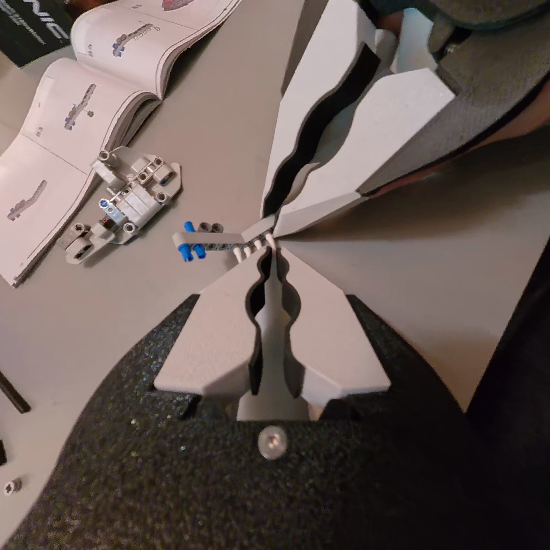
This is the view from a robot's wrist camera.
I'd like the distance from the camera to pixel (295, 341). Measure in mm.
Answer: Approx. 77 millimetres
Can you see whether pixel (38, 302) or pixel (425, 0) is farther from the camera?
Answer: Pixel (38, 302)
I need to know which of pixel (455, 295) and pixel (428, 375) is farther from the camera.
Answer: Pixel (455, 295)
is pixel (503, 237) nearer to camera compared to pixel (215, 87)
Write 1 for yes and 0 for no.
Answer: 1
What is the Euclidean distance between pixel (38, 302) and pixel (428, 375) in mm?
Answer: Approx. 254 millimetres
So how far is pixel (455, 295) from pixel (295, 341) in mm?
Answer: Approx. 103 millimetres
